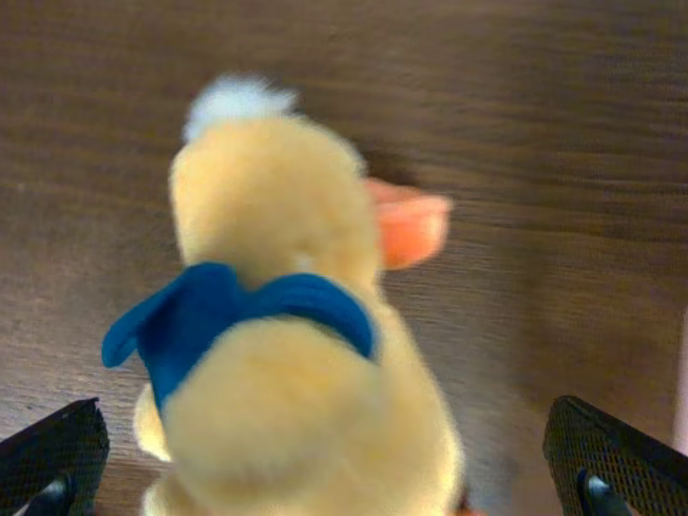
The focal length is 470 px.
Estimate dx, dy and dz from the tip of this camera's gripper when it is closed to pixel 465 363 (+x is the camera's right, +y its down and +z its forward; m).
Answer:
(0.043, 0.001, 0.059)

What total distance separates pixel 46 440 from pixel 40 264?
0.301 feet

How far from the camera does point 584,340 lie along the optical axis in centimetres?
15.5

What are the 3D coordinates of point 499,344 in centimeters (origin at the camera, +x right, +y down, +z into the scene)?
(5.1, 2.8, 15.4)

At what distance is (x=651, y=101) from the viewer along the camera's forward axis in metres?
0.151

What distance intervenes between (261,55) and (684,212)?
146 mm

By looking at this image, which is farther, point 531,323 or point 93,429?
point 531,323

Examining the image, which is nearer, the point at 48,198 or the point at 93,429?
the point at 93,429

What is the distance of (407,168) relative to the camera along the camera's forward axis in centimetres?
14.9

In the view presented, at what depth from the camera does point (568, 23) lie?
14.9 cm

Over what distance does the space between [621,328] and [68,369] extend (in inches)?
7.20

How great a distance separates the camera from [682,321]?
0.155m

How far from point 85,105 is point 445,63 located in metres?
0.115

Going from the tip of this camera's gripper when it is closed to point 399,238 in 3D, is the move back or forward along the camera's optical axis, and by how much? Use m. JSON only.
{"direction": "forward", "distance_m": 0.035}

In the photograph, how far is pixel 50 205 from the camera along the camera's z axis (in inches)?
5.75

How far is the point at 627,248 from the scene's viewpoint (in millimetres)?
154

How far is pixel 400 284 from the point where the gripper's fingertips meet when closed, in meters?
0.066

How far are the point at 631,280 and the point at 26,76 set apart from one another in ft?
0.675

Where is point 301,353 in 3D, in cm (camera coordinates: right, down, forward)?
(-0.7, 1.5, 7.4)

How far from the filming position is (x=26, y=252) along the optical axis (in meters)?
0.147

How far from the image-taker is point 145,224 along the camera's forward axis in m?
0.147

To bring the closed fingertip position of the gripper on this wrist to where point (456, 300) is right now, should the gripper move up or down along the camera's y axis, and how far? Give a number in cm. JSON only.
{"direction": "up", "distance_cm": 2.0}

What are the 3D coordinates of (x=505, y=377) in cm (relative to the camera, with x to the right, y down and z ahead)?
(5.3, 4.0, 15.5)

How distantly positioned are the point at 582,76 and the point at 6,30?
7.22 inches
